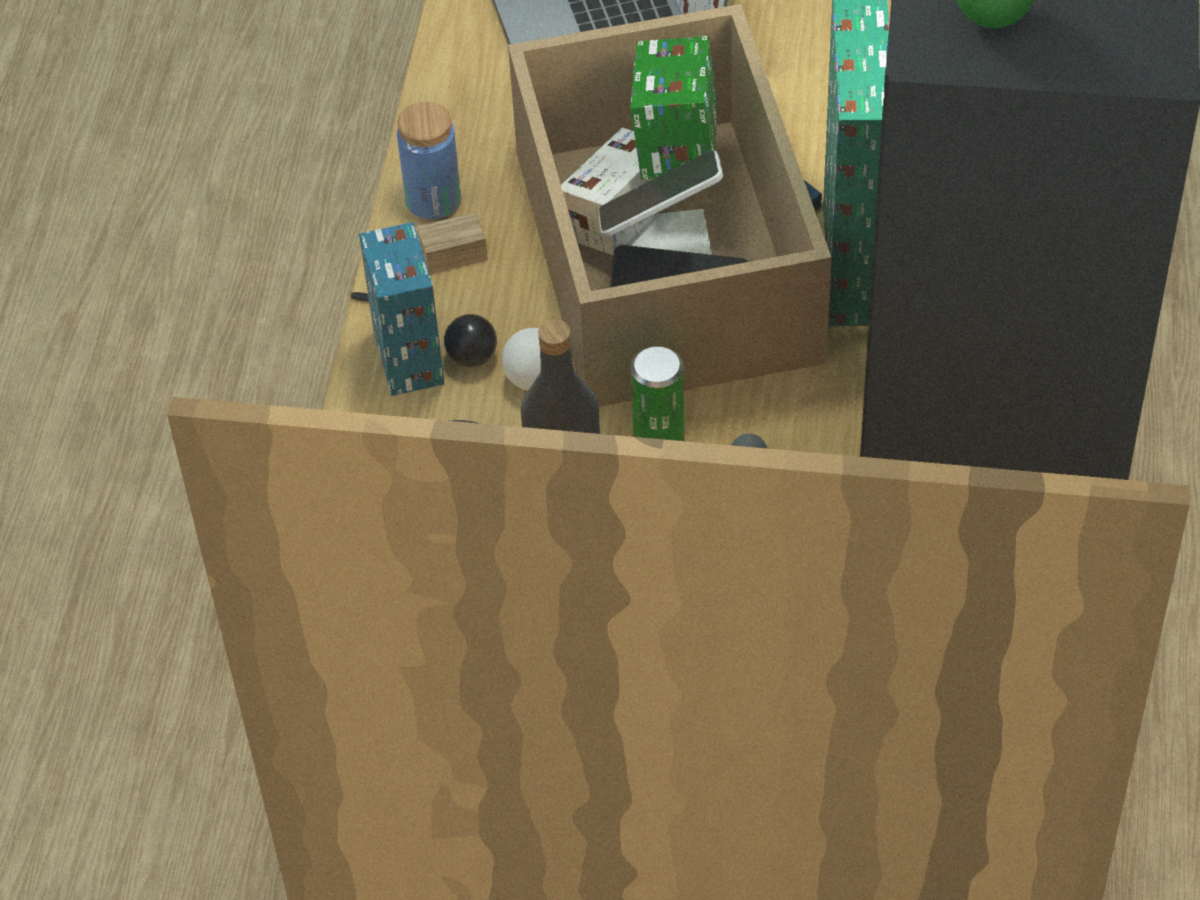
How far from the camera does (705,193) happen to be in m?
3.154

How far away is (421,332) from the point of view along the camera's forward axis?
115.24 inches

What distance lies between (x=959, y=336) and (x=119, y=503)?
5.260 feet

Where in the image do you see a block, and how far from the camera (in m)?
[452,243], 3.077 m

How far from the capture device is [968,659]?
2535 mm

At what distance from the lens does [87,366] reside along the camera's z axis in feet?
13.129

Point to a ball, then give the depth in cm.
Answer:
[470,340], 297.3 cm

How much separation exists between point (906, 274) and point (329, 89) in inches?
76.80

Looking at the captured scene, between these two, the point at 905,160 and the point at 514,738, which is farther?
the point at 514,738

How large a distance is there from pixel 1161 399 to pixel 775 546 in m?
1.597

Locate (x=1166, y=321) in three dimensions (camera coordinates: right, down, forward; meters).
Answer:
(0.798, -0.181, 3.986)

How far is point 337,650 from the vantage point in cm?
266.7

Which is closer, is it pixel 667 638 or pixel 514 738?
pixel 667 638

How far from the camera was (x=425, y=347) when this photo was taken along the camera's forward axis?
2947 millimetres

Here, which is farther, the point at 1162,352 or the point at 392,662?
the point at 1162,352

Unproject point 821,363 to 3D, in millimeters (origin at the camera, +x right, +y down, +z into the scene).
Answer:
(235, -92, 3001)

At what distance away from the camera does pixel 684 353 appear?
2.938 m

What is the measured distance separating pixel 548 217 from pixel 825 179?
315mm

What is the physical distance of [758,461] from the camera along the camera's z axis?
235.6 centimetres
